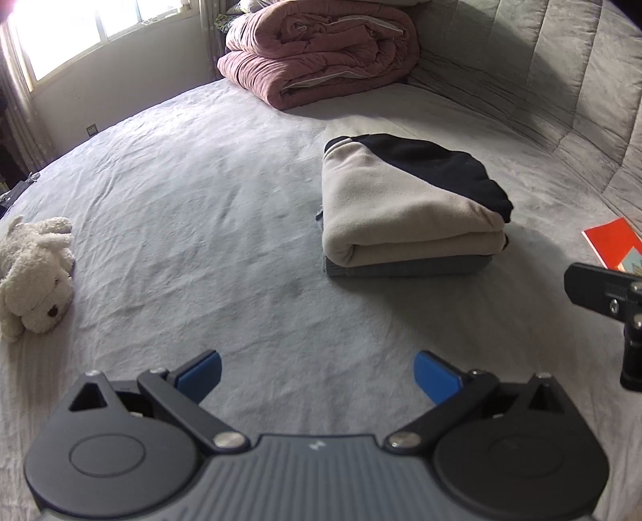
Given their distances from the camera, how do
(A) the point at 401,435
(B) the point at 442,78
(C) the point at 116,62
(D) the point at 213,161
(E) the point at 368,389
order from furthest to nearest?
1. (C) the point at 116,62
2. (B) the point at 442,78
3. (D) the point at 213,161
4. (E) the point at 368,389
5. (A) the point at 401,435

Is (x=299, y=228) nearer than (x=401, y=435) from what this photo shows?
No

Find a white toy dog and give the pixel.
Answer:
[36, 273]

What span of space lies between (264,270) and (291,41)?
65.9 centimetres

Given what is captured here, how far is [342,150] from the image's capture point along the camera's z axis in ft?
1.12

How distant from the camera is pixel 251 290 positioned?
0.33 metres

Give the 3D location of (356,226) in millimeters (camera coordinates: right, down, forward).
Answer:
(37, -51, 270)

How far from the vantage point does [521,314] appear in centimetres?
27.8

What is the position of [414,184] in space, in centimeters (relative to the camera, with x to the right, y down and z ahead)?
(10.0, -9.9, 28.4)

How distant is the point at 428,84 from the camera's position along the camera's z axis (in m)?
0.69

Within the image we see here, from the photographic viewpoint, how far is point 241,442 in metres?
0.06

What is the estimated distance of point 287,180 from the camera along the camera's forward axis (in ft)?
1.51

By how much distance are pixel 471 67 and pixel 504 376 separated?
0.77 m

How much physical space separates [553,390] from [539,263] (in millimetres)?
331

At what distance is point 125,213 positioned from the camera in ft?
1.56

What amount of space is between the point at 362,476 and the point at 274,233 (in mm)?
360

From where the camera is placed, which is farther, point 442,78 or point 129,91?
point 129,91

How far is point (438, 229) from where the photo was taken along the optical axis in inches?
10.12
